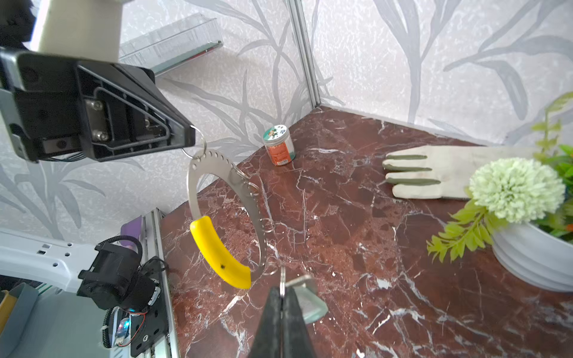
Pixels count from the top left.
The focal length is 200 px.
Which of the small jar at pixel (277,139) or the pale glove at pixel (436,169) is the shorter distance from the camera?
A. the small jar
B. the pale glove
B.
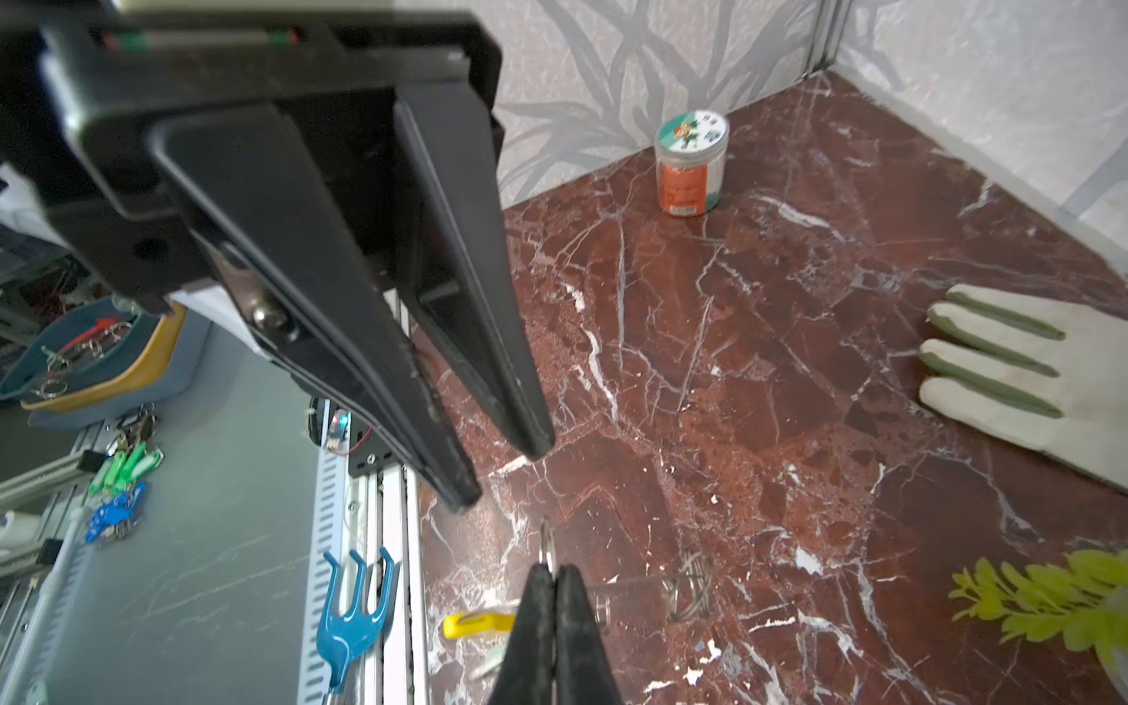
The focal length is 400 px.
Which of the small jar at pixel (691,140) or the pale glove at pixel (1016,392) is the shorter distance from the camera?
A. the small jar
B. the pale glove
B.
